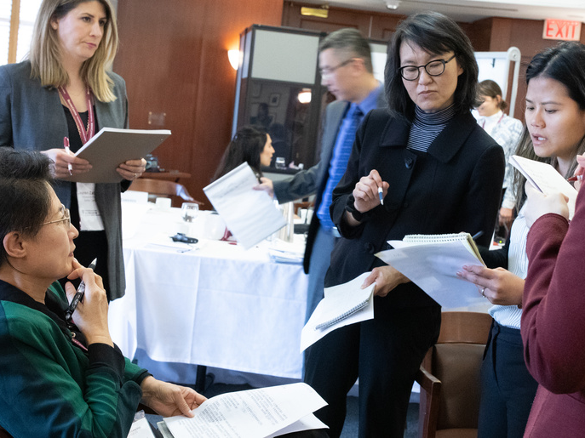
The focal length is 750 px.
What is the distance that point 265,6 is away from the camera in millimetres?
8996

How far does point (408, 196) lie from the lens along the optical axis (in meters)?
1.91

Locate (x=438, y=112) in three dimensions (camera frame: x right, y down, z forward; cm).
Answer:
(39, -28, 195)

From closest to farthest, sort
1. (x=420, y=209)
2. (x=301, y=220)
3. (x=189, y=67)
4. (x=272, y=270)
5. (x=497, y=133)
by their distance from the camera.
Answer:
(x=420, y=209)
(x=272, y=270)
(x=301, y=220)
(x=497, y=133)
(x=189, y=67)

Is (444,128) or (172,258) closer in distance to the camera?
(444,128)

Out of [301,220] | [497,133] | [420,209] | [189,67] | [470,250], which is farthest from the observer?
[189,67]

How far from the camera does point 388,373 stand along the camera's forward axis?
1905mm

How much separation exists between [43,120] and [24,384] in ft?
4.21

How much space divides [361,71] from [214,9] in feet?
21.5

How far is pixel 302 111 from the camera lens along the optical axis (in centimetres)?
822

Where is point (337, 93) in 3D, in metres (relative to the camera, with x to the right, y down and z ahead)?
(0.16, -0.44, 2.59)

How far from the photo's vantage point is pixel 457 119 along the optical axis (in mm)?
1926

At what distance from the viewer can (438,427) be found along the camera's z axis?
227cm

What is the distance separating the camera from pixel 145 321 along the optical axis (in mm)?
3236

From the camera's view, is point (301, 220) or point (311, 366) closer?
point (311, 366)

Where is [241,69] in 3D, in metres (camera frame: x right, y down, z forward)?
(-0.57, -1.68, 8.46)

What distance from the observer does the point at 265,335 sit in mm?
3167

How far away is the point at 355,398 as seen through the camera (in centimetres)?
368

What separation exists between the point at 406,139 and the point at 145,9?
717cm

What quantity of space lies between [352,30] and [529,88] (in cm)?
105

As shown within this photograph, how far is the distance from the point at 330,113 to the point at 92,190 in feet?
2.86

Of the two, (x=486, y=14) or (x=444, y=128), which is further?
(x=486, y=14)

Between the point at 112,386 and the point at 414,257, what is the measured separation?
657mm
